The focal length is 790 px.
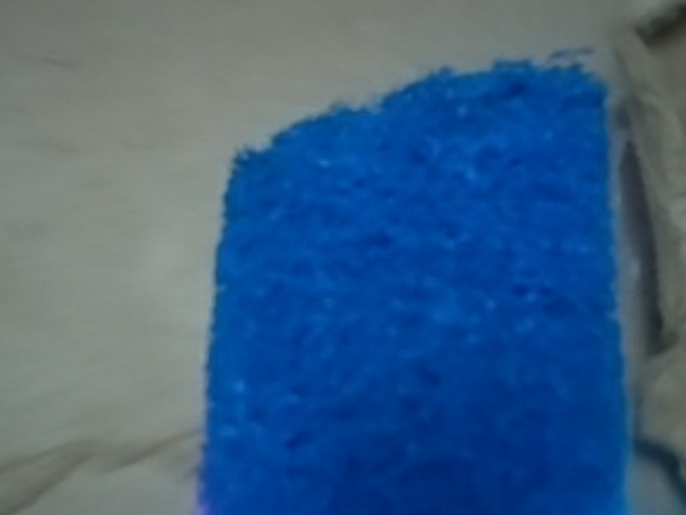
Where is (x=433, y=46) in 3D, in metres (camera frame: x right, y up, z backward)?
(0.009, 0.022, -0.082)

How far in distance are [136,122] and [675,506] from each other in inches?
2.57

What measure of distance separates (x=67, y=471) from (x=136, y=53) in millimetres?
43

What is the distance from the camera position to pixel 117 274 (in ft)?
0.258

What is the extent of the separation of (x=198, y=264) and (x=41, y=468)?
0.99 inches

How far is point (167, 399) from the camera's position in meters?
0.076

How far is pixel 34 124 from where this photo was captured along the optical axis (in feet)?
0.269

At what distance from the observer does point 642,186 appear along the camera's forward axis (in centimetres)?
7.2

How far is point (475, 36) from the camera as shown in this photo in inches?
3.23

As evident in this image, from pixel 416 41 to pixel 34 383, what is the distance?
52mm

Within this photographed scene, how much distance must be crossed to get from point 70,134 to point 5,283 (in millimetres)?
16

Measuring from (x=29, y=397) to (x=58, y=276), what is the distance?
12 mm

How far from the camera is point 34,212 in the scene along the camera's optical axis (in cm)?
8.0

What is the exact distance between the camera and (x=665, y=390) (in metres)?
0.070

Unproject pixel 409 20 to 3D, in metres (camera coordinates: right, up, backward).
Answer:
(0.007, 0.025, -0.083)

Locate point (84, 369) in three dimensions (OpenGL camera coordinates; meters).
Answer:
(-0.026, -0.011, -0.077)

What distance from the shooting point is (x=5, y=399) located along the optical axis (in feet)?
0.251

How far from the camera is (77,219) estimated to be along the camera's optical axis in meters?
0.080
